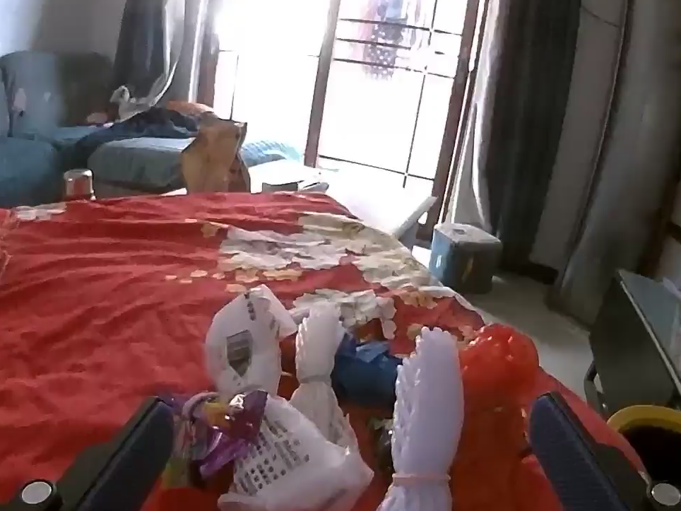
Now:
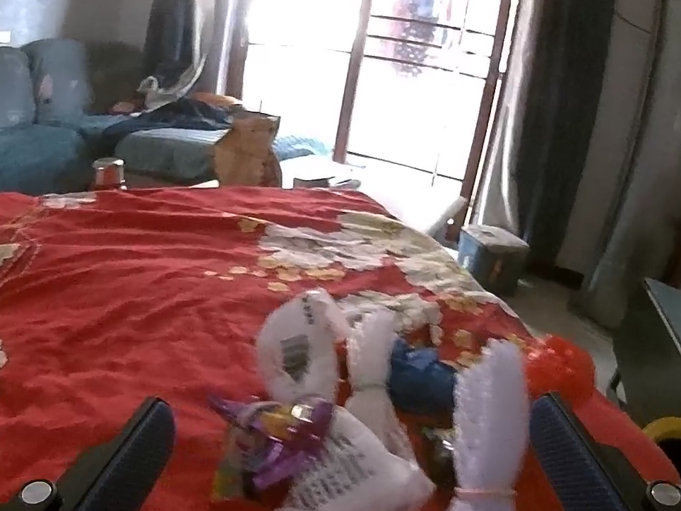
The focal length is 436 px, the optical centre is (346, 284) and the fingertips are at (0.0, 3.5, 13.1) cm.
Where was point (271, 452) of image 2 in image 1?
[213, 441]
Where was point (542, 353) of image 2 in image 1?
[481, 341]
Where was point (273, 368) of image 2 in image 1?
[219, 363]
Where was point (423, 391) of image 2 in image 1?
[372, 383]
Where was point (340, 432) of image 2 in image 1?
[276, 421]
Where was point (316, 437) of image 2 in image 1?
[251, 424]
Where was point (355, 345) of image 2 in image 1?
[301, 340]
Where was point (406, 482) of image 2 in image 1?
[341, 468]
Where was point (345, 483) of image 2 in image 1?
[281, 469]
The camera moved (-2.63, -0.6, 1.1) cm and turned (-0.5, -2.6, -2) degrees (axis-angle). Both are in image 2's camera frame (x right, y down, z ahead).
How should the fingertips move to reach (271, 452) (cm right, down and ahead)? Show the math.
Match in image 1: (213, 441)
Lens distortion: too large to triangulate
Estimated depth ≈ 21.2 cm
Right of the camera ≈ -3.9 cm
Down from the camera ≈ 8.7 cm
From the fingertips = (right, down, depth) - fingertips = (-3.9, 8.7, 21.2) - (0.0, 3.5, 13.1) = (-3.9, 5.2, 8.1) cm
Would the fingertips close on that exact spot? no
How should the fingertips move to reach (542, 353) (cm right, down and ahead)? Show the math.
Match in image 1: (481, 341)
Lens distortion: too large to triangulate
Estimated depth ≈ 25.2 cm
Right of the camera ≈ 12.3 cm
Down from the camera ≈ 4.3 cm
From the fingertips = (right, down, depth) - fingertips = (12.3, 4.3, 25.2) - (0.0, 3.5, 13.1) = (12.3, 0.8, 12.1) cm
Would the fingertips close on that exact spot? no
